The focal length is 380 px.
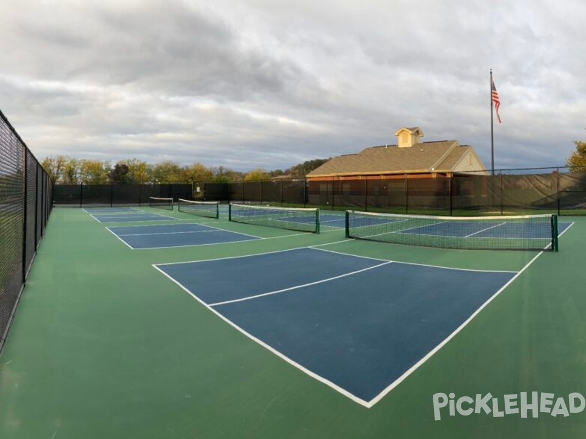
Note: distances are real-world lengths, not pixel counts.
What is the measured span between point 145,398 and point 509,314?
461cm

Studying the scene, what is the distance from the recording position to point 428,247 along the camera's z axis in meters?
11.2

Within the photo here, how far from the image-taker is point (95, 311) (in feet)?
17.8

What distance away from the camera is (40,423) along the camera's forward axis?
282cm

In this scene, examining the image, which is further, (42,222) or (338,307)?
(42,222)

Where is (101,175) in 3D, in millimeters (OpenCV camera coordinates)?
(-31228, -7123, 63213)

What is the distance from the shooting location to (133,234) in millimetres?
14795

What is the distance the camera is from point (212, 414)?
2.94 m

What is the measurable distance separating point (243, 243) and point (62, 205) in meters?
31.6

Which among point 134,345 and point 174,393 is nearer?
point 174,393

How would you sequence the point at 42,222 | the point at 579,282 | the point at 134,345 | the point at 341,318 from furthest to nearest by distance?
1. the point at 42,222
2. the point at 579,282
3. the point at 341,318
4. the point at 134,345

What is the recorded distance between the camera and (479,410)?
2.96 meters

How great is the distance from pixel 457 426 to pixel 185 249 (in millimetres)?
9338

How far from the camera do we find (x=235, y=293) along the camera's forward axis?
6.33 m

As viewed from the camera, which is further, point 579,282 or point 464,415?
point 579,282

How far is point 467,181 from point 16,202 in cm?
2327

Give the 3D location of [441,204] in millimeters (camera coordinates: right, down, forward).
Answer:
(9658, -943, 24701)

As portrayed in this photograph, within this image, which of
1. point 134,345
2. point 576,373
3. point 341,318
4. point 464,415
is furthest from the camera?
point 341,318

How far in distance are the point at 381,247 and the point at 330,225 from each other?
6870mm

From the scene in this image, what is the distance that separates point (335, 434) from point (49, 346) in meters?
3.33

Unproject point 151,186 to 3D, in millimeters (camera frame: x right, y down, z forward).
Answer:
(-14590, -3440, 40027)

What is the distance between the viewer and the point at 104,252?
1059 centimetres

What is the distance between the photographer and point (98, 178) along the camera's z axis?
62086mm
